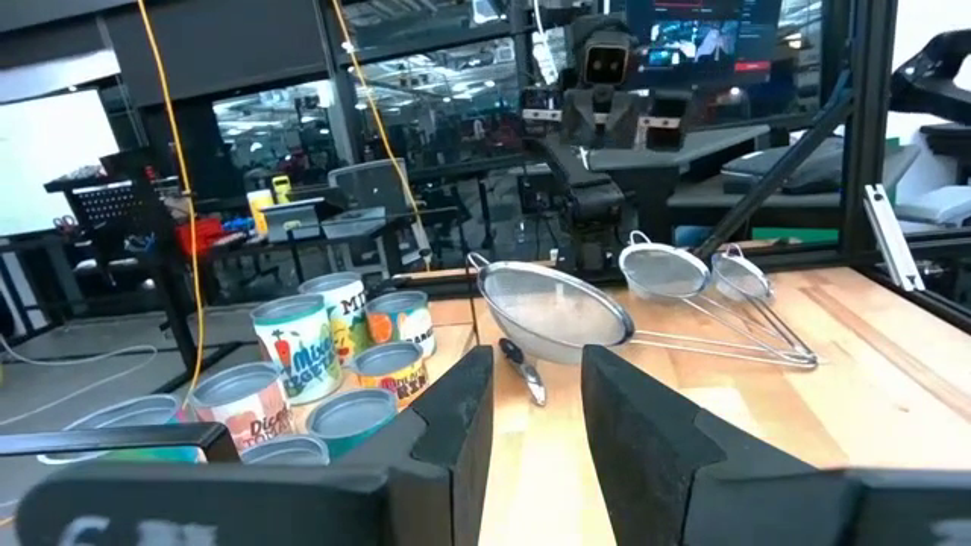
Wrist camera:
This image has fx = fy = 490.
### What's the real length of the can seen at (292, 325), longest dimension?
approx. 0.10 metres

